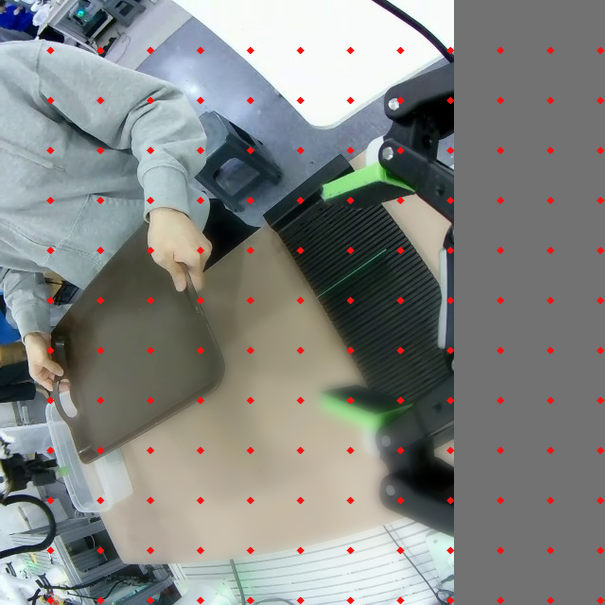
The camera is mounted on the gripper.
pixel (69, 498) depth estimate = 2.328 m
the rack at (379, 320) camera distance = 0.499 m
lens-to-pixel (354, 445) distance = 0.511 m
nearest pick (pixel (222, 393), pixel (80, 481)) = pixel (222, 393)
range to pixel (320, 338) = 0.566 m
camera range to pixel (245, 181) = 1.643 m
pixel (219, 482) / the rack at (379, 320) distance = 0.456 m
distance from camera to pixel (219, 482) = 0.639 m
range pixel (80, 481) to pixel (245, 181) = 1.488 m
